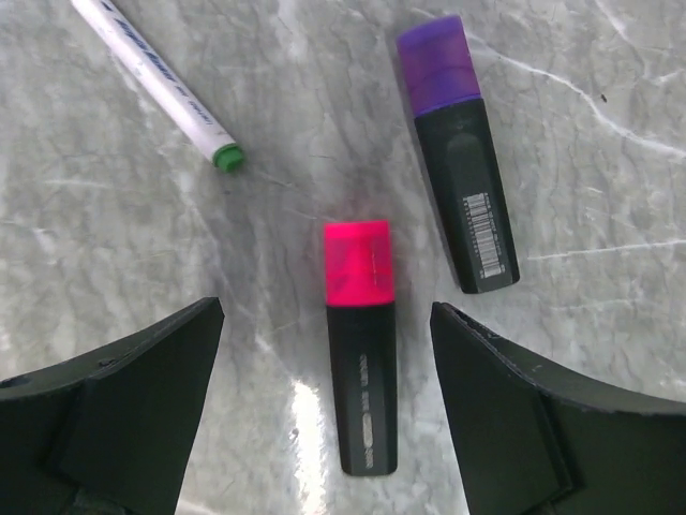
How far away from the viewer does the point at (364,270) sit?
0.162 meters
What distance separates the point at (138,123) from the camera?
0.176 meters
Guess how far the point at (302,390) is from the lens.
0.182 meters
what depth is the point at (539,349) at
0.179 meters
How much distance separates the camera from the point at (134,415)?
0.088 meters
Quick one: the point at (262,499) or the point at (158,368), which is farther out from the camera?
the point at (262,499)
